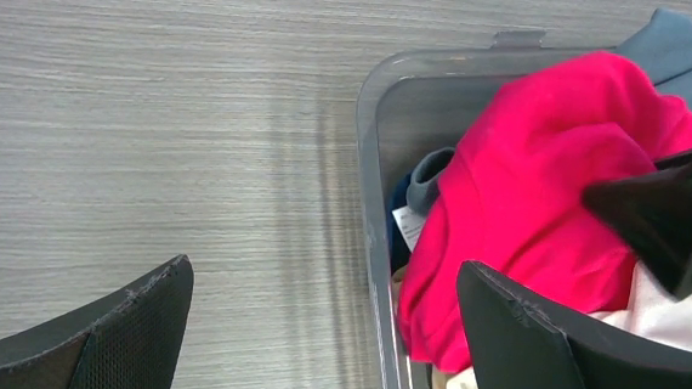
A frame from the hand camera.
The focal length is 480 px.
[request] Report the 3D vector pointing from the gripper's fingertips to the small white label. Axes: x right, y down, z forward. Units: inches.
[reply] [2.1, -0.4, 7.6]
